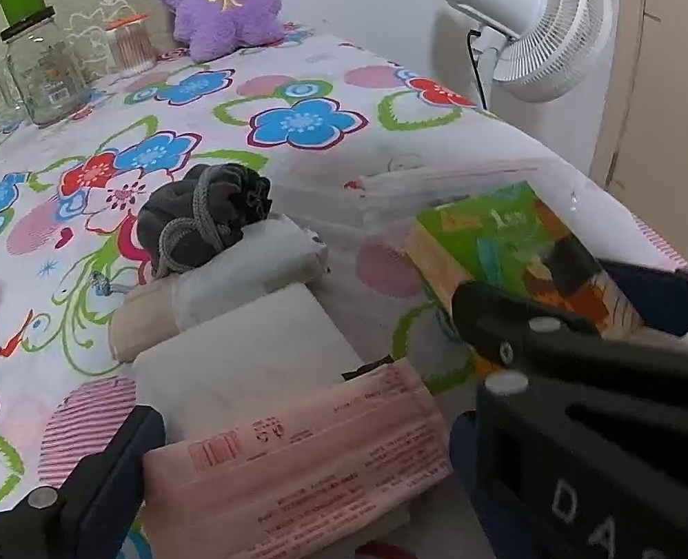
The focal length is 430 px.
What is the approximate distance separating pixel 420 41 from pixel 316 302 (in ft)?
2.426

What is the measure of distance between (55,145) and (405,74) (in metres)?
0.346

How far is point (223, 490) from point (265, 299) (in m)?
0.073

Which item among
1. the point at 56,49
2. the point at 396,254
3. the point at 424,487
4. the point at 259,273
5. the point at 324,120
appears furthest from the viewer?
the point at 56,49

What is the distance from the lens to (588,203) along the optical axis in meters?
0.202

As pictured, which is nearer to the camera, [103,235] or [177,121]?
[103,235]

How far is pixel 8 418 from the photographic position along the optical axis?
0.450 ft

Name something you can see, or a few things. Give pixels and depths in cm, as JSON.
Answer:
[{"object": "rolled beige-grey cloth", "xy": [225, 279], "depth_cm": 15.8}, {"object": "green tissue pack", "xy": [500, 238], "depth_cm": 12.7}, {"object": "white soft pack", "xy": [245, 348], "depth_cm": 13.3}, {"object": "flowered tablecloth", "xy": [300, 120], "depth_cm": 28.4}, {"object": "dark drawstring pouch", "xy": [204, 217], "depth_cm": 16.7}, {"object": "pink flat pack", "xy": [300, 465], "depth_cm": 9.6}]

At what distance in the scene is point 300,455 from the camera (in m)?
0.098

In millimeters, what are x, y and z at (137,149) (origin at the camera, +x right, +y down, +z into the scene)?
(-158, -103, 291)

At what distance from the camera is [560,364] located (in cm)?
7.1

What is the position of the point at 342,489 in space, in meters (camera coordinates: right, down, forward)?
(0.000, 0.051, 0.095)

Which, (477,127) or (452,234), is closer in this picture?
(452,234)

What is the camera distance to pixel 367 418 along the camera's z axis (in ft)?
0.354

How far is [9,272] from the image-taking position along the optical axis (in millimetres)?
207

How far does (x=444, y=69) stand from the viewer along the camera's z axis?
767 mm

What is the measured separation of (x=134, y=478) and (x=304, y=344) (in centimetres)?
6.9

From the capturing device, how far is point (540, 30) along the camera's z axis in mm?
529
